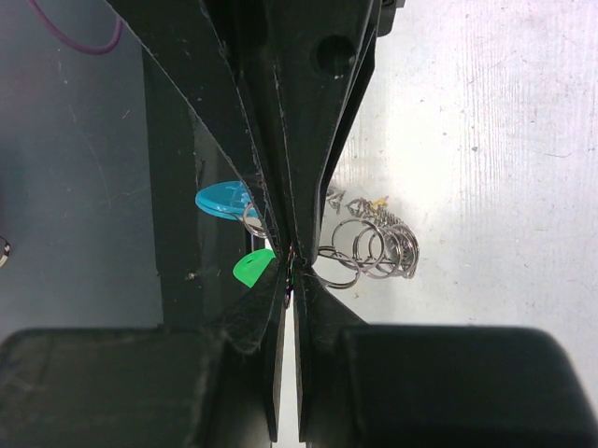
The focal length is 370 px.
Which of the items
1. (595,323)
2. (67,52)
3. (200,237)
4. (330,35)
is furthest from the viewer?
(67,52)

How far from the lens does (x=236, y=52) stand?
0.250 feet

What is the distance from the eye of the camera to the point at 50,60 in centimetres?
51.5

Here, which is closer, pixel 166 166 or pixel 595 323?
pixel 595 323

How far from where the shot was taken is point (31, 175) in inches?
21.73

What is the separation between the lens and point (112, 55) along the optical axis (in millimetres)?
477

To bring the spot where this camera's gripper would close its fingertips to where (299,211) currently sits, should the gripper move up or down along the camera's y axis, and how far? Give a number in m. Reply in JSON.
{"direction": "up", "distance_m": 0.022}

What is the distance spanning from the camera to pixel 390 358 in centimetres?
3.2

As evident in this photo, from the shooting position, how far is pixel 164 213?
1.552 feet

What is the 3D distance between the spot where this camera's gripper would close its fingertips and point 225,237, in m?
0.31

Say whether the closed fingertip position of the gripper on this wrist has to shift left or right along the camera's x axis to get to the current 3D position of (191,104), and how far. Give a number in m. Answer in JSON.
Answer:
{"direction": "left", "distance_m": 0.022}

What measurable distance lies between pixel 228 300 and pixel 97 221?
0.745ft

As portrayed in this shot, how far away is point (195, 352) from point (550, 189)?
0.39m

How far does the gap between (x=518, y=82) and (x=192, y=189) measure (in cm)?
36.4

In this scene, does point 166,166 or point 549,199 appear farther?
point 166,166

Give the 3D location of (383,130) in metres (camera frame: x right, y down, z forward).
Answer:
(0.088, -0.094, 0.375)

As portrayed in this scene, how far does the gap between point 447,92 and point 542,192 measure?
0.13m

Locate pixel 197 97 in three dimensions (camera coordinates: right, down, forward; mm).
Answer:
(-23, -29, 84)

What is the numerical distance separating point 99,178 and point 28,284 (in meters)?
0.23

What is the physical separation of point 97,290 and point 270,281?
19.98 inches

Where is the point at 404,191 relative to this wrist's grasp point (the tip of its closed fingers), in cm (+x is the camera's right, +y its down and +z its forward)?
(11.2, -5.0, 22.5)

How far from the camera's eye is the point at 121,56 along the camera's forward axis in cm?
47.2

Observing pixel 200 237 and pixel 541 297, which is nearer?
pixel 541 297

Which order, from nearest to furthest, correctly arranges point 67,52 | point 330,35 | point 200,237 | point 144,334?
point 144,334, point 330,35, point 200,237, point 67,52

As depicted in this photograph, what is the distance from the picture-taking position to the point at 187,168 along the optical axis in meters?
0.46

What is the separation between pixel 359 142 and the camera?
38.4 centimetres

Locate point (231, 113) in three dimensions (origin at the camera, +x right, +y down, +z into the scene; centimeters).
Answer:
(-1.6, -2.6, 8.7)
